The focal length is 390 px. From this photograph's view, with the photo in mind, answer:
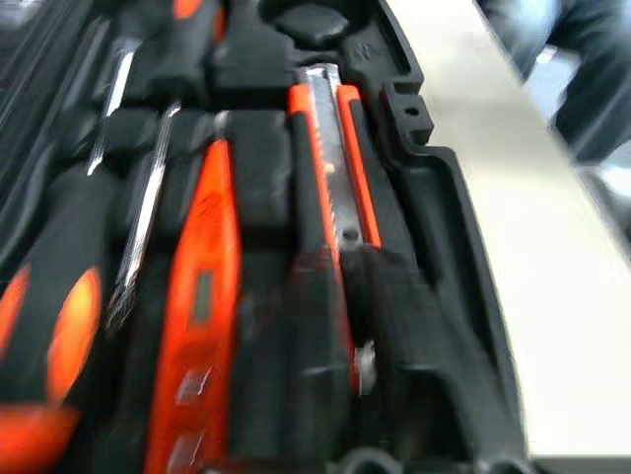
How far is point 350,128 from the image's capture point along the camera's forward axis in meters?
0.139

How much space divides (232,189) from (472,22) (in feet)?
0.636

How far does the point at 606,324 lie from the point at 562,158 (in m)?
0.075

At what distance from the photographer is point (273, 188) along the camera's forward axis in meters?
0.123

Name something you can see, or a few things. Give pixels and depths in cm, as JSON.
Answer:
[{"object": "slim orange tester", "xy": [198, 307], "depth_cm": 9.6}]

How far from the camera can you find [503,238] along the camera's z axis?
0.453 feet

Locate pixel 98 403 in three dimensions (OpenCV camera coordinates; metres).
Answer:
(-0.050, 0.038, 0.090)

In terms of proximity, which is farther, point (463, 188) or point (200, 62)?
point (200, 62)

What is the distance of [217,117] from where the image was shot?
0.142m

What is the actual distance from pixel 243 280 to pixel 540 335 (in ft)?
0.298

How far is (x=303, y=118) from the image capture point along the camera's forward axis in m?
0.139

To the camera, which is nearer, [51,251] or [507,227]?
[51,251]

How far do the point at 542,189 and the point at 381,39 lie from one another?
3.76 inches

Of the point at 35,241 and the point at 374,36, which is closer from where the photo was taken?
the point at 35,241

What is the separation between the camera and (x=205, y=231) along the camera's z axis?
10.9 cm

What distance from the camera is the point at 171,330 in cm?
9.3

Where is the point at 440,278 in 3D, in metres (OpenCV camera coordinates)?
(0.033, 0.011, 0.104)

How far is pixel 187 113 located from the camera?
13.9 centimetres
